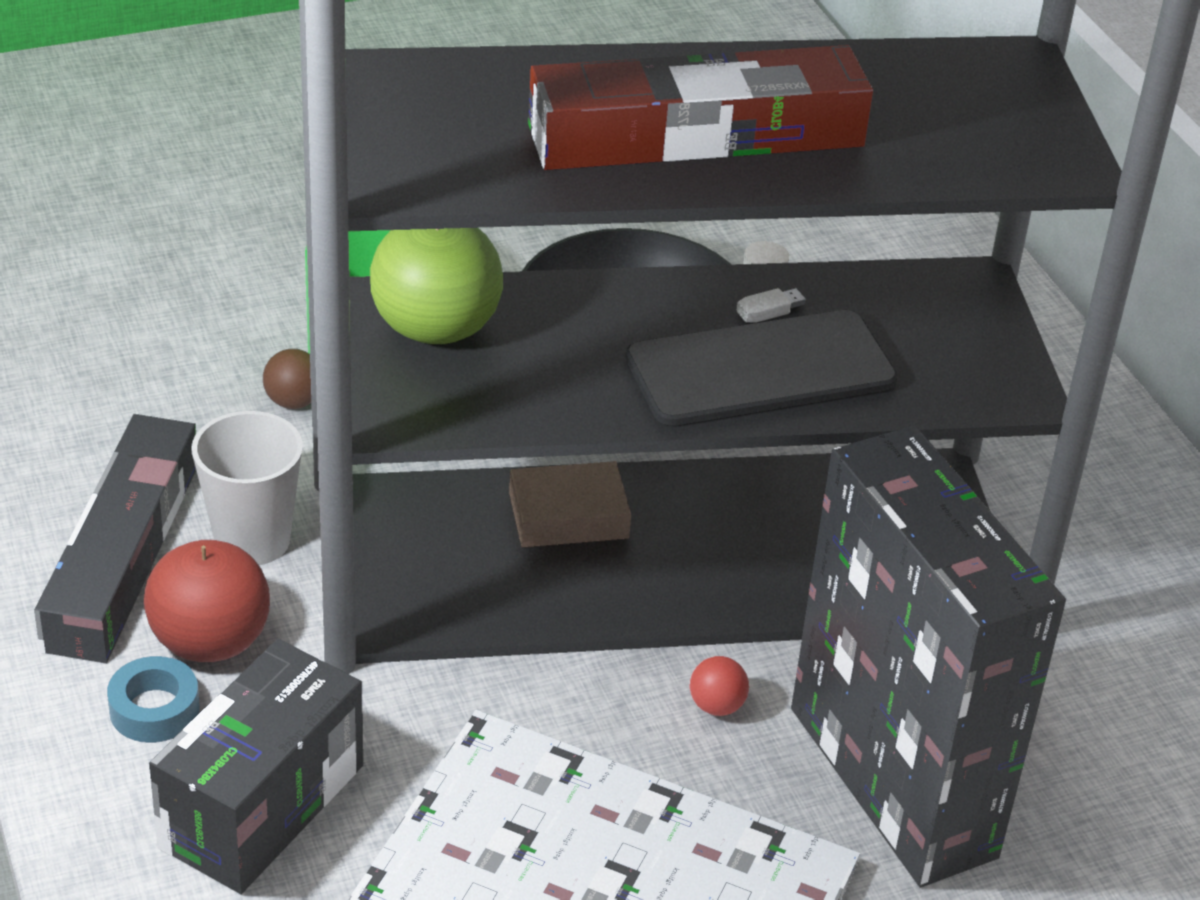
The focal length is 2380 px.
The USB stick at (769,304) appears at a camera distance of 4.9 ft.
The box at (698,106) appears at a camera distance of 4.3 ft.
Pixel (890,64) appears at a camera distance of 4.6 ft.
